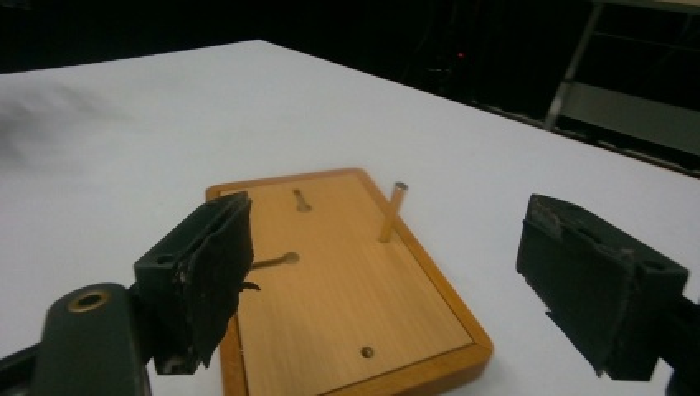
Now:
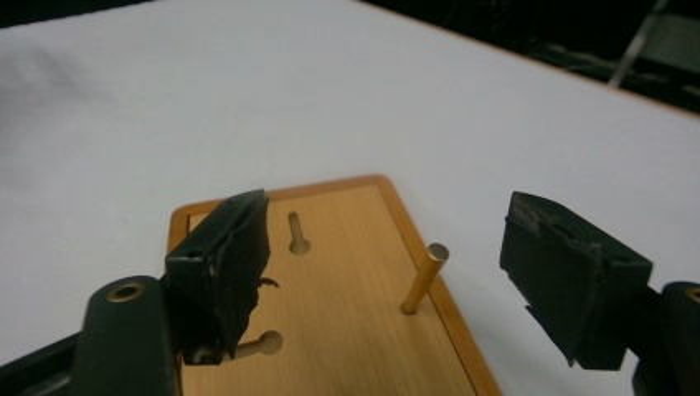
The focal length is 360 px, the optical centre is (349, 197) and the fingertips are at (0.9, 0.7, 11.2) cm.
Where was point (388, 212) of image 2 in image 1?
[365, 188]
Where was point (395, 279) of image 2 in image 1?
[373, 224]
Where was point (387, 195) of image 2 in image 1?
[363, 179]
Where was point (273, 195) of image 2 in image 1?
[280, 179]
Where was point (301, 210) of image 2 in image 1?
[302, 188]
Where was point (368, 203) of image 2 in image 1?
[350, 184]
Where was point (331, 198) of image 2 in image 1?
[322, 181]
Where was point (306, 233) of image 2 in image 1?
[307, 201]
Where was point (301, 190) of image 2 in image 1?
[299, 176]
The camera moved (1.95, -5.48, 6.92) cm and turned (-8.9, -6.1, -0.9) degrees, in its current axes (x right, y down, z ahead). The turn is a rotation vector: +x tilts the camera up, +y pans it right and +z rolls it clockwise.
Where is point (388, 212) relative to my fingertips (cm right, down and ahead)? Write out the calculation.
Match in image 1: (365, 188)
Lens distortion: small
With the camera's turn undone = (365, 188) rotated by (8.9, 6.1, 0.9) degrees = (405, 131)
Parallax in y = 131 - 212 = -81 px
Pixels from centre = 131 - 197 = -66 px
Depth = (focal length × move down - pixels from centre × move ahead) / parallax = (360 × (-5.48) - (-66) × 6.92) / (-81) = (-1972.8 - (-456.72)) / (-81) = -1516.08 / (-81) = 18.7 cm
Right of the camera = (x - centre x) × depth / focal length = (388 - 349) × 18.7 / 360 = 2.0 cm
Down from the camera = (y - centre y) × depth / focal length = (212 - 197) × 18.7 / 360 = 0.8 cm
Offset = (right, down, depth) - fingertips = (2.0, 0.8, 18.7) - (0.9, 0.7, 11.2) = (1.1, 0.1, 7.5) cm
Between the fingers? no
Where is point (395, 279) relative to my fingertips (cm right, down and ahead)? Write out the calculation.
Match in image 1: (373, 224)
Lens distortion: small
With the camera's turn undone = (373, 224) rotated by (8.9, 6.1, 0.9) degrees = (412, 169)
Parallax in y = 169 - 279 = -110 px
Pixels from centre = 169 - 197 = -28 px
Depth = (focal length × move down - pixels from centre × move ahead) / parallax = (360 × (-5.48) - (-28) × 6.92) / (-110) = (-1972.8 - (-193.76)) / (-110) = -1779.04 / (-110) = 16.2 cm
Right of the camera = (x - centre x) × depth / focal length = (395 - 349) × 16.2 / 360 = 2.1 cm
Down from the camera = (y - centre y) × depth / focal length = (279 - 197) × 16.2 / 360 = 3.7 cm
Offset = (right, down, depth) - fingertips = (2.1, 3.7, 16.2) - (0.9, 0.7, 11.2) = (1.2, 3.0, 5.0) cm
Between the fingers? no
